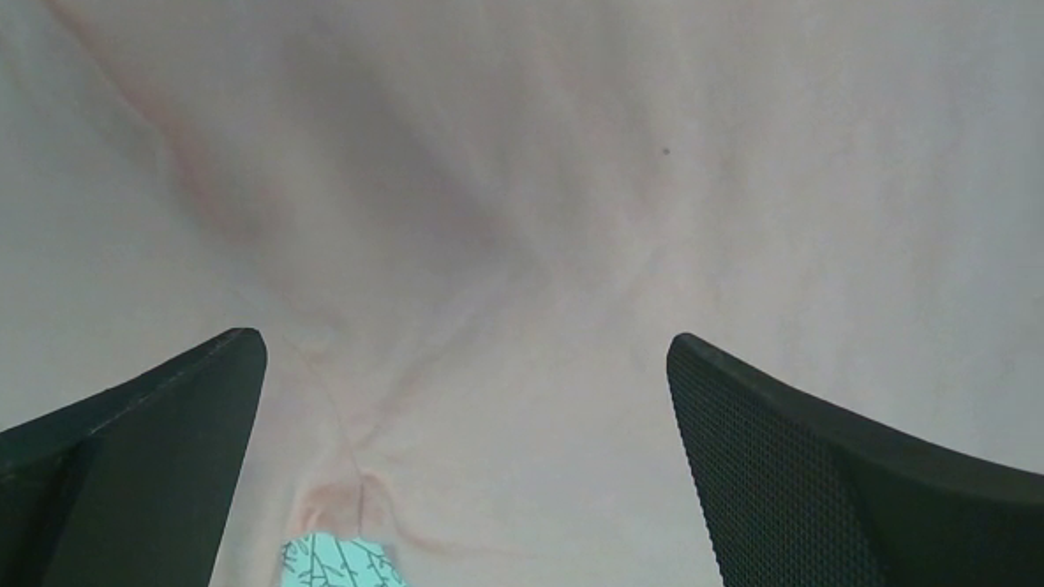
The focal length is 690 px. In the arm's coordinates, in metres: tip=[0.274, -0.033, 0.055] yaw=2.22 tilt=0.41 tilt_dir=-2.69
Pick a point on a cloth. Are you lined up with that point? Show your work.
Cloth: at (477, 117)
Going straight down, the gripper lands at: (447, 259)
Gap right in the image ≈ 0.007 m
Gap up in the image ≈ 0.040 m
Image right, in the arm's axes = (cos(yaw), sin(yaw)) = (cos(2.22), sin(2.22)) = (-0.605, 0.797)
Image up, in the arm's axes = (-sin(yaw), cos(yaw)) = (-0.797, -0.605)
Move = gap right · image right + gap up · image up = 0.007 · (-0.605, 0.797) + 0.040 · (-0.797, -0.605) = (-0.036, -0.019) m
Target = tip + move = (0.274, -0.033) + (-0.036, -0.019) = (0.238, -0.052) m
Length of the move = √((-0.036)² + (-0.019)²) = 0.041 m
Lined up (within 0.02 m)? 0.041 ≥ 0.02, so no
